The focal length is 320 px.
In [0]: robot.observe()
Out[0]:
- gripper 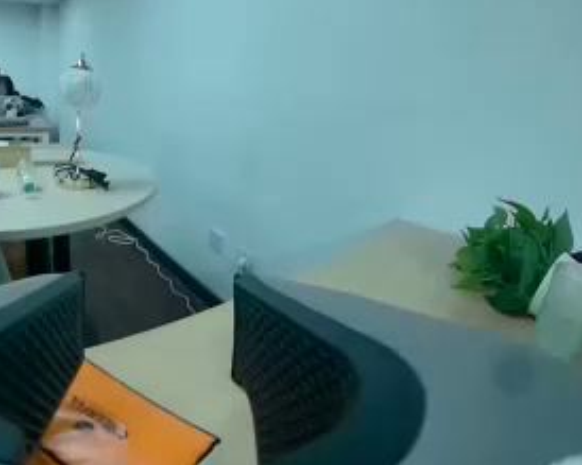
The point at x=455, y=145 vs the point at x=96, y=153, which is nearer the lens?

the point at x=455, y=145

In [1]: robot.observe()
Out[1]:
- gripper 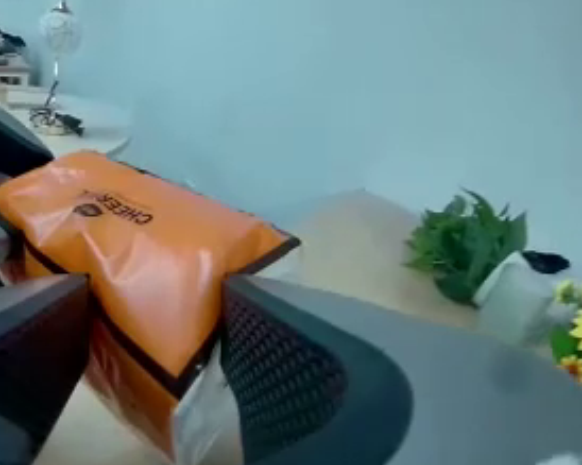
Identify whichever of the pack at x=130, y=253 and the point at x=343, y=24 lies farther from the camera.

the point at x=343, y=24

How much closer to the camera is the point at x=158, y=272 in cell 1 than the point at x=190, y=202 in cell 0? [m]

1.558m

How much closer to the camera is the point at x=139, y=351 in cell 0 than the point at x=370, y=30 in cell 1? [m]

0.468m

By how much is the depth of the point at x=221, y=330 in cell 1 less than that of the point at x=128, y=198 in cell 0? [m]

0.723m

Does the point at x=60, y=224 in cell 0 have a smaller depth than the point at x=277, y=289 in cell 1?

no

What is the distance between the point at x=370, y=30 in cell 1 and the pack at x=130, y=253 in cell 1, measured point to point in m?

roughly 0.975m

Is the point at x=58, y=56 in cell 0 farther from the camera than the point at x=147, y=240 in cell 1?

yes

